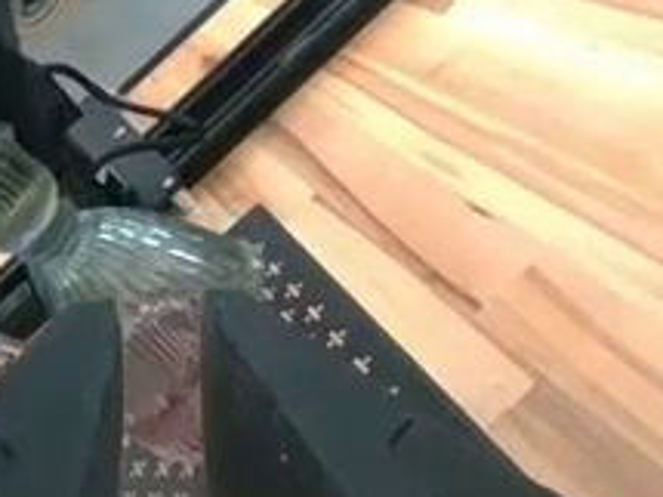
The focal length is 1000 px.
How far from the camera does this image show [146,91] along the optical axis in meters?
0.831

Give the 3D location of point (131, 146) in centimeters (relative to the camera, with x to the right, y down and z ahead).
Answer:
(-14.6, -7.4, 72.0)

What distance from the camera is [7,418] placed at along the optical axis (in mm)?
73

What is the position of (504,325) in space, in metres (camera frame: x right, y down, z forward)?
(0.073, 0.033, 0.489)

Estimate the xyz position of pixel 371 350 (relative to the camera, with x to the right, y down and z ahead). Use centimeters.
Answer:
(1.0, 3.1, 32.6)

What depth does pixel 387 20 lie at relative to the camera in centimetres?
70.1

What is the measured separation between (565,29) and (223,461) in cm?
54.3

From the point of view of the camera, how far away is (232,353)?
90 mm

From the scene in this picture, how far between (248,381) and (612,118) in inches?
18.83

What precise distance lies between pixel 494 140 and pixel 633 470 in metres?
0.209

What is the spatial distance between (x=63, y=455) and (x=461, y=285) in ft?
1.496

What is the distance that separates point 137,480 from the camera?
34.2 cm

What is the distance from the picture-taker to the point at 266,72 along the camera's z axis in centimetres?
71.4

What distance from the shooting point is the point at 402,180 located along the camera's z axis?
589 millimetres

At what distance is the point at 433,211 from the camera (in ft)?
1.835

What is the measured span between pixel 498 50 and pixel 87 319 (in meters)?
0.549

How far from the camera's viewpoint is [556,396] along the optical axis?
45.2cm
